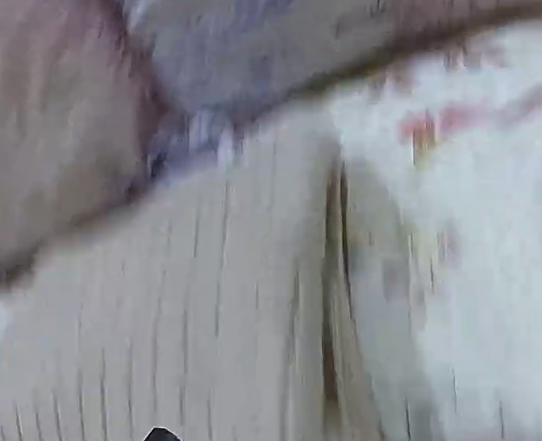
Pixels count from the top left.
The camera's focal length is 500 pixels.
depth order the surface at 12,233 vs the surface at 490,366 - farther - the surface at 12,233
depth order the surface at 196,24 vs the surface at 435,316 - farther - the surface at 196,24
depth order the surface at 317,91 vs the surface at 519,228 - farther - the surface at 317,91
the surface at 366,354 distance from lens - 187 mm
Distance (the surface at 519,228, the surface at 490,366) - 64 mm
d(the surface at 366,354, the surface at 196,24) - 228 mm
